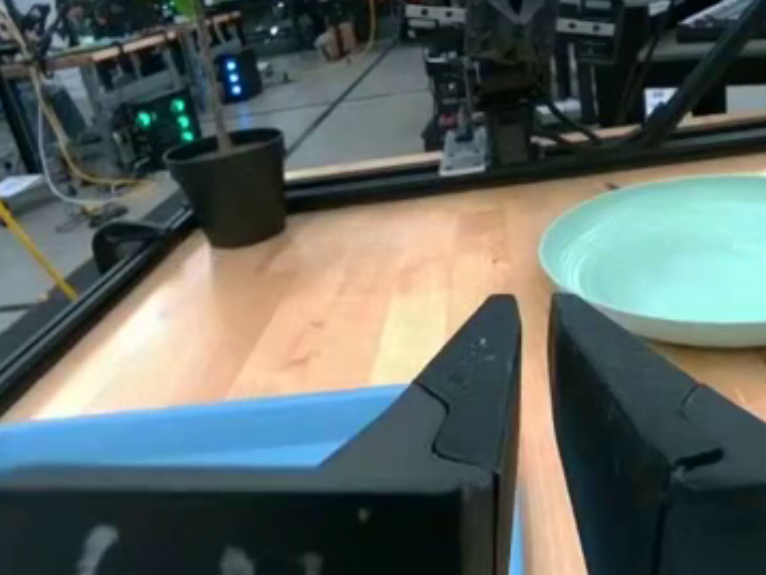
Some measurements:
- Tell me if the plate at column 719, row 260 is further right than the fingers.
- yes
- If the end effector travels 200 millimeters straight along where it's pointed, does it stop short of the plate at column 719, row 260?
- yes
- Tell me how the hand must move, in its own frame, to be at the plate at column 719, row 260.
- 176 millimeters to the right, 150 millimeters down and 374 millimeters forward
